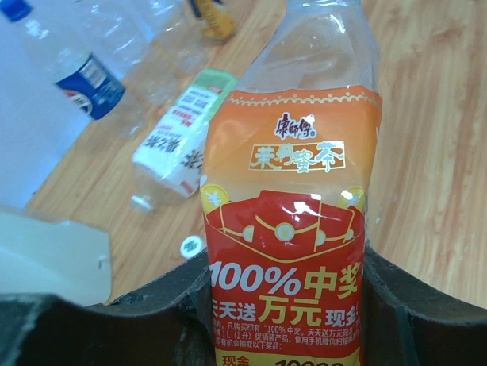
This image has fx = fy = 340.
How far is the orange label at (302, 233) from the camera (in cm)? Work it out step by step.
Actual size ≈ 3.9 cm
Opposite edges: (206, 227), (364, 238)
Size in the image = √((364 - 206)² + (238 - 227)²) = 158 px
Distance = focal length · actual size / size in the image = 340 · 3.9 / 158 = 8.4 cm
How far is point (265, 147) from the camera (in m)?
0.08
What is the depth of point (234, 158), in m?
0.09
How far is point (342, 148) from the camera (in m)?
0.08
